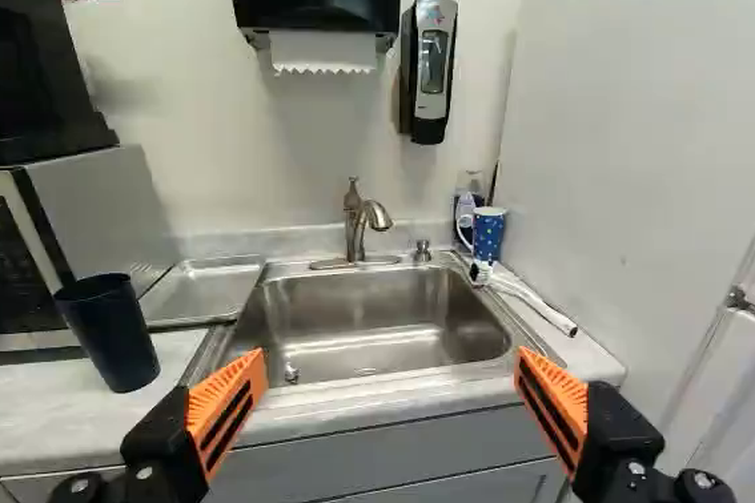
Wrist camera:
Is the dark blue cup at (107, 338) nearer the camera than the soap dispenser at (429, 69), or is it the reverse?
The dark blue cup.
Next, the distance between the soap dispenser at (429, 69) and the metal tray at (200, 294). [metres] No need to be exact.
About 0.70 metres.
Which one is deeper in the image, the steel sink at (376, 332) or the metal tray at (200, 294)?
The steel sink.
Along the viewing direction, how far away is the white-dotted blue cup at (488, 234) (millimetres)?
About 790 millimetres.
